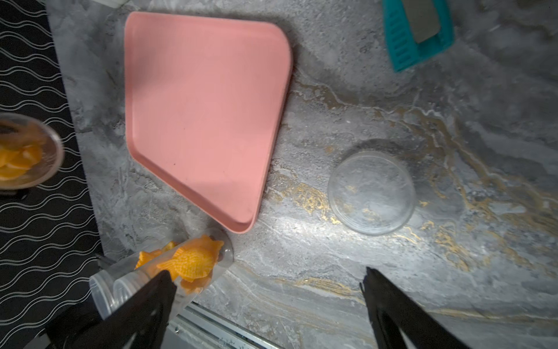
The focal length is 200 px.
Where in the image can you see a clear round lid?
(371, 192)

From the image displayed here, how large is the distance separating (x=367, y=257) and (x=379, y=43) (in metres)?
0.170

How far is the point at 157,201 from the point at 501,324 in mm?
450

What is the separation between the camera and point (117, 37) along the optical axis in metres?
0.354

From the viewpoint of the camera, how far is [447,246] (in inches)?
5.83

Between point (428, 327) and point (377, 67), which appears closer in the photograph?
point (428, 327)

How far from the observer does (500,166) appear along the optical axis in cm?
12.7

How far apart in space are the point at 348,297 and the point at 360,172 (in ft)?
0.399

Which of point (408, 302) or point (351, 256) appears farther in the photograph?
point (351, 256)

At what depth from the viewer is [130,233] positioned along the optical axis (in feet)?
1.538

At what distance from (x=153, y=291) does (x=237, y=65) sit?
0.694ft

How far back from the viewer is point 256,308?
27.4 centimetres

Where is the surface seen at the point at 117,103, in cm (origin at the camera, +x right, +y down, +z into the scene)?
(-31.0, -12.7, 39.5)

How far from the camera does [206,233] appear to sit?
0.292m

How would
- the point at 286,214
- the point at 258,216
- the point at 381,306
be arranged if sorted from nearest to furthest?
1. the point at 381,306
2. the point at 286,214
3. the point at 258,216

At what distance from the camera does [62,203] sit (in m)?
0.579

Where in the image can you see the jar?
(26, 154)

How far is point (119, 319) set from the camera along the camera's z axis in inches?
2.53

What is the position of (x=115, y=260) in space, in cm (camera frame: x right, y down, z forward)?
(-43.8, 23.7, 55.3)
